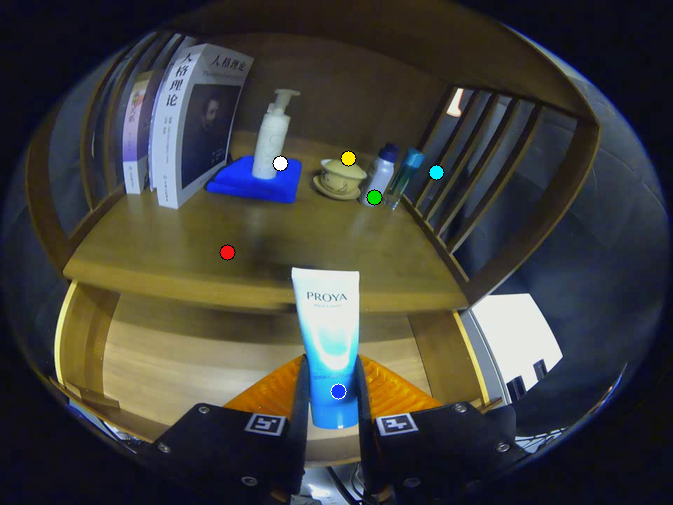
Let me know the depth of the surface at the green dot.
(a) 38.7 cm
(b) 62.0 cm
a
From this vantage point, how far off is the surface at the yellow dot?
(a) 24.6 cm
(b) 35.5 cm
b
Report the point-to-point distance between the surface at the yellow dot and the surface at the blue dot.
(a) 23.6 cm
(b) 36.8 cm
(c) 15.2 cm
b
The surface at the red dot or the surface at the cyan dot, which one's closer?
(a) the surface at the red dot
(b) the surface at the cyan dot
a
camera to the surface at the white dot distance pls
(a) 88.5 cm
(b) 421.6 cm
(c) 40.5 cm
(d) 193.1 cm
c
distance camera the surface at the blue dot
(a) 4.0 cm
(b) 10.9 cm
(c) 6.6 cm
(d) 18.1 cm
b
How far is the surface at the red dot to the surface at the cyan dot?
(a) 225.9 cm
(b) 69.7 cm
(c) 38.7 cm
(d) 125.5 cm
c
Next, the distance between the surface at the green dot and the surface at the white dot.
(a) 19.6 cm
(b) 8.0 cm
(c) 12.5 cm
a
